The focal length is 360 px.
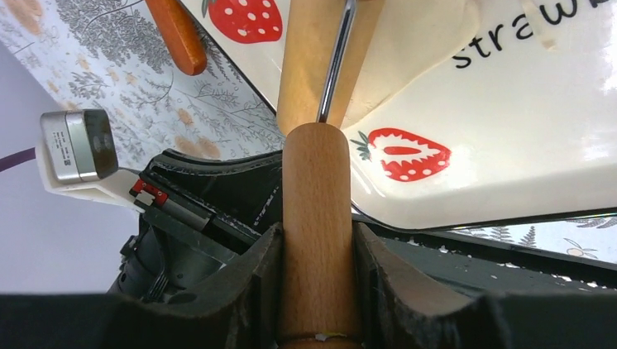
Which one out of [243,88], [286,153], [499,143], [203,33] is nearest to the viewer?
[286,153]

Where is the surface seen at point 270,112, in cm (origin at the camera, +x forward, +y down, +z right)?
(28.4, -4.9, -2.9)

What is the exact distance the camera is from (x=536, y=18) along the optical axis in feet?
0.475

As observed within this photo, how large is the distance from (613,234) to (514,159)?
74 millimetres

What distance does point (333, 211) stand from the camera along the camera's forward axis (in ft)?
0.427

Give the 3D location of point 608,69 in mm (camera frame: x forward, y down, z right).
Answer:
(143, -44, 124)

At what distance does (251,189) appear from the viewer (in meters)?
0.245

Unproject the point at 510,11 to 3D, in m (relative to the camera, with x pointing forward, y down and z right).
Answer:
(0.148, -0.068, 0.085)

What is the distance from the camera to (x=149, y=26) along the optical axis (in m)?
0.290

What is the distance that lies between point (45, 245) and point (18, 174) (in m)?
0.122

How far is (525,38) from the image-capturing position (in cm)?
15.2

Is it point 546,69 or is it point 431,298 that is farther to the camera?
point 546,69

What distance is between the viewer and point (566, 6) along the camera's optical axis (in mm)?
137

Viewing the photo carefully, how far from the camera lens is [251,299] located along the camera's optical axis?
0.084m

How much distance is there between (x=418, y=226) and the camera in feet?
0.886

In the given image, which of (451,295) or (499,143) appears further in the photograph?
(499,143)

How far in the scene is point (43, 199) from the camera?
59.6 cm

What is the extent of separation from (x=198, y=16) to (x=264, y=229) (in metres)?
0.144

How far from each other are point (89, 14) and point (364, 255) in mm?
338

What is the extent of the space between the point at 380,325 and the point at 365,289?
22mm

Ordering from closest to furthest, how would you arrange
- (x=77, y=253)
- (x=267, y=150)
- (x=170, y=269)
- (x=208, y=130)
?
(x=170, y=269) < (x=267, y=150) < (x=208, y=130) < (x=77, y=253)

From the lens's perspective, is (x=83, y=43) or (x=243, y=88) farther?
(x=83, y=43)

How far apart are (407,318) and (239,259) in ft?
0.171
